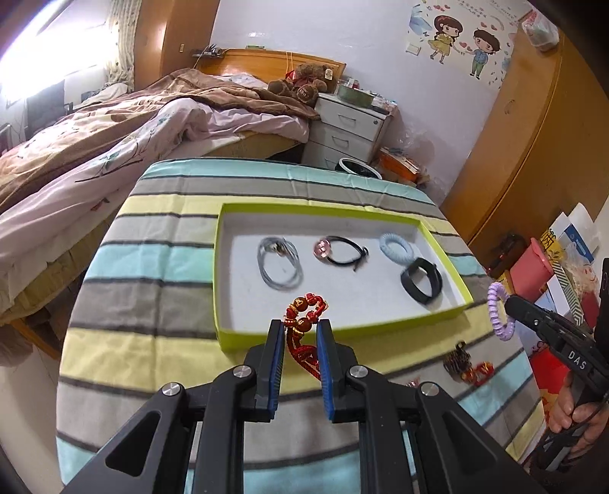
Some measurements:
> Depth reading at point 383,151? Tell me briefly.
Somewhere near 133.6 centimeters.
> Depth reading at point 476,218? Tell me briefly.
Somewhere near 84.5 centimeters.
> Depth reading at point 332,209? Tell me briefly.
Somewhere near 27.7 centimeters.
> Depth reading at point 228,401? Tell me briefly.
Somewhere near 5.9 centimeters.
> Depth reading at point 287,101? Tell me briefly.
Somewhere near 110.7 centimeters.
> Depth reading at point 447,129? Tell me briefly.
Somewhere near 118.3 centimeters.
